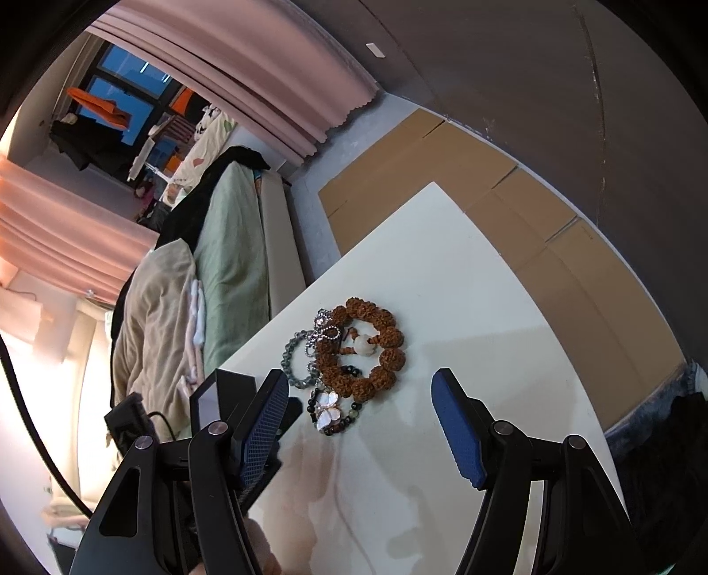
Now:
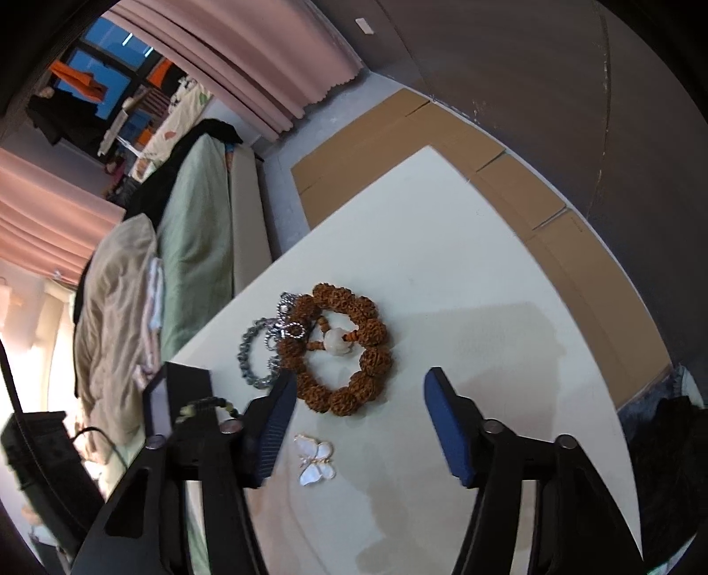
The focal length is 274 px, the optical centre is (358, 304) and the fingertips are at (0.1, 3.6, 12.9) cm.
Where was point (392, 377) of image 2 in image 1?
[405, 371]
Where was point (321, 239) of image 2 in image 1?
[349, 265]
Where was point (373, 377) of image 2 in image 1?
[388, 371]
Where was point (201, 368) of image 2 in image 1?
[247, 375]
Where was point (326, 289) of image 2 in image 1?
[356, 302]
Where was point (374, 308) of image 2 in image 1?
[392, 318]
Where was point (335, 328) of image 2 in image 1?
[362, 335]
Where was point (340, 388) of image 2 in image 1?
[362, 378]
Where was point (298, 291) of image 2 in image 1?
[333, 307]
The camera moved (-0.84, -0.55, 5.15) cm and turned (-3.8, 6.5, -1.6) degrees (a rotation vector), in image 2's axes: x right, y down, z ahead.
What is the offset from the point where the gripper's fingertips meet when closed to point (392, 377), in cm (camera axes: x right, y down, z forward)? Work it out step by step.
In image 1: (405, 371)
Lens distortion: small
Corrected for the turn = (405, 371) rotated by (3.8, -6.5, 1.6) degrees = (371, 352)
Parallax in y = 352 - 377 = -25 px
Pixels from centre = 352 - 304 = 48 px
Depth = (focal length · move down - pixels from centre · move ahead) / parallax = (274 · (-0.55) - 48 · 5.15) / (-25) = (-150.7 - 247.2) / (-25) = -397.9 / (-25) = 15.9 cm
Right of the camera ≈ 2.1 cm
Down from the camera ≈ 4.4 cm
From the fingertips = (right, down, depth) - fingertips = (2.1, 4.4, 15.9) - (0.1, 3.6, 12.9) = (2.0, 0.8, 3.0) cm
Between the fingers? no
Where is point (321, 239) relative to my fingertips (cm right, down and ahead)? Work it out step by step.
In image 1: (349, 265)
Lens distortion: small
Corrected for the turn = (349, 265) rotated by (3.8, -6.5, 1.6) degrees = (319, 245)
Parallax in y = 245 - 239 = 6 px, too small to triangulate
Depth ≈ 23.2 cm
Right of the camera = (x - centre x) · depth / focal length = (321 - 358) · 23.2 / 274 = -3.1 cm
Down from the camera = (y - centre y) · depth / focal length = (239 - 304) · 23.2 / 274 = -5.5 cm
From the fingertips = (right, down, depth) - fingertips = (-3.1, -5.5, 23.2) - (0.1, 3.6, 12.9) = (-3.2, -9.1, 10.3) cm
Between the fingers? no
